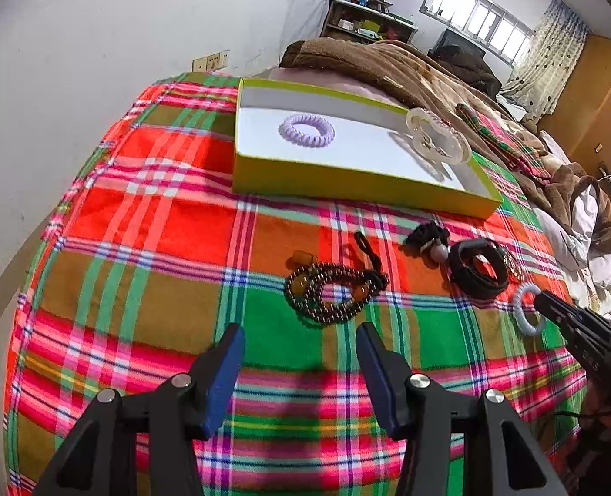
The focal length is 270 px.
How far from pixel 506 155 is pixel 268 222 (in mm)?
713

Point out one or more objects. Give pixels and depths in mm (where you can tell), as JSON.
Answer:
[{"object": "dark beaded bracelet", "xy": [334, 296]}, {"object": "purple spiral tie", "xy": [306, 131]}, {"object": "yellow-green box", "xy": [347, 186], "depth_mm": 190}]

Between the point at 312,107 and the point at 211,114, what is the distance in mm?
114

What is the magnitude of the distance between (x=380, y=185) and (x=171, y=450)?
19.7 centimetres

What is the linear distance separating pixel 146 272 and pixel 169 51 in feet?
3.31

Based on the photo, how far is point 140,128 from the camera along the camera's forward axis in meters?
0.20

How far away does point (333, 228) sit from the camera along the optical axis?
0.18 metres

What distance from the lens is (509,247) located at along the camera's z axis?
244 millimetres

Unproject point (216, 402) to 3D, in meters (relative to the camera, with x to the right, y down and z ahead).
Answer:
(-0.028, 0.048, 0.071)

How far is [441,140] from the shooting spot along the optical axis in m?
0.32

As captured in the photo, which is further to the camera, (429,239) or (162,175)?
(429,239)

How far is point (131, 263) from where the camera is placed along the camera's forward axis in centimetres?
13.0

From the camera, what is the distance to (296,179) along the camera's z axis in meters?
0.18

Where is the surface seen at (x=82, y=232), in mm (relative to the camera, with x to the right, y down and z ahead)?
(-145, -12, 129)

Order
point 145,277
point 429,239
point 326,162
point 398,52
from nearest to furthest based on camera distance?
1. point 145,277
2. point 429,239
3. point 326,162
4. point 398,52

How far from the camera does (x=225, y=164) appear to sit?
195mm

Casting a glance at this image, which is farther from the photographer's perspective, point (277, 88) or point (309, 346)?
point (277, 88)

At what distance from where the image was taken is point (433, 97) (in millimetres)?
562
